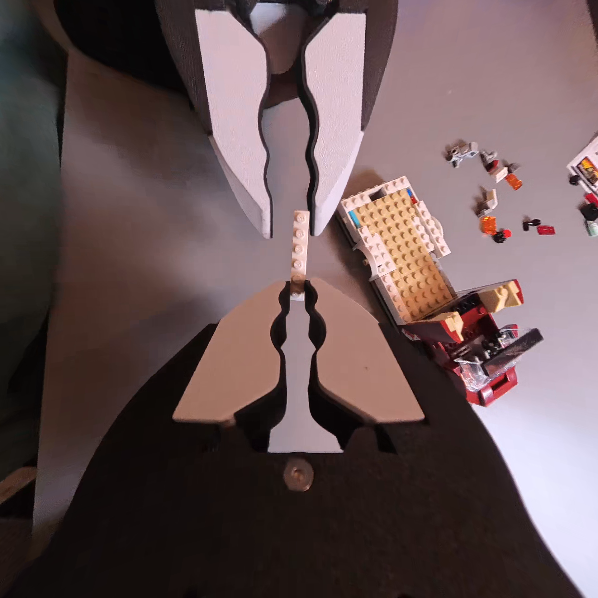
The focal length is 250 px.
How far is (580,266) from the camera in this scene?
9.88 inches

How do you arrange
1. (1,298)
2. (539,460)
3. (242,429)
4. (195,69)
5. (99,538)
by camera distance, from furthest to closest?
(539,460) > (1,298) > (195,69) > (242,429) > (99,538)

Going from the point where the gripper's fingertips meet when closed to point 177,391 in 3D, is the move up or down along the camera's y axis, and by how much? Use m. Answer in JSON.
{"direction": "down", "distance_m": 0.034}

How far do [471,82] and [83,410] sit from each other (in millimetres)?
449

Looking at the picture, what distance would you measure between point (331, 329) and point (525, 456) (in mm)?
246

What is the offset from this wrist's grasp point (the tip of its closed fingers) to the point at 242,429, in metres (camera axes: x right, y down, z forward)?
(-0.014, 0.043, -0.078)

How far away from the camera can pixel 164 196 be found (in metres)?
0.192

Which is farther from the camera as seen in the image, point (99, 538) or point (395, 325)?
point (395, 325)

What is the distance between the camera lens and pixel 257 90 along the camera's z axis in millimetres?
110

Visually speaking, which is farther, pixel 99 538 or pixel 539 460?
pixel 539 460

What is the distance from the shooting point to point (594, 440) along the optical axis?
22.4 cm

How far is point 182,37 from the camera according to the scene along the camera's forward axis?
0.325 feet

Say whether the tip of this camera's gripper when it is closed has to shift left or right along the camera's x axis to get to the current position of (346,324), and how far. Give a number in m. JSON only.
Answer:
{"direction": "right", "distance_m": 0.018}

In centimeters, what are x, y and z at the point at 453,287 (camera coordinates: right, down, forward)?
(13.8, -1.1, 22.3)

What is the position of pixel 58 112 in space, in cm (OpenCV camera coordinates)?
(-18.0, -13.9, 18.8)

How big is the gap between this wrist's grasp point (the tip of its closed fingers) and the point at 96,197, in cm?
16.6

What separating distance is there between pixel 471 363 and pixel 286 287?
0.448ft

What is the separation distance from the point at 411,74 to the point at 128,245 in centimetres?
30.8

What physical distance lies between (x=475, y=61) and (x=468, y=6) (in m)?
0.071

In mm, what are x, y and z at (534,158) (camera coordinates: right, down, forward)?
(246, -147, 262)

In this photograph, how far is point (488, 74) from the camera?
0.881 ft

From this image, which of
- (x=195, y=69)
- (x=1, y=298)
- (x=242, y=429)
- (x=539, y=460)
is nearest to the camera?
(x=242, y=429)

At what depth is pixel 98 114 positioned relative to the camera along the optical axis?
192mm

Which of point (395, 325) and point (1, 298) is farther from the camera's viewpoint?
point (395, 325)

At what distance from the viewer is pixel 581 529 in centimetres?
21.0

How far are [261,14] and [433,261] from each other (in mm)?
185

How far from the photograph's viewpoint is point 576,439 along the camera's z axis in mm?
221
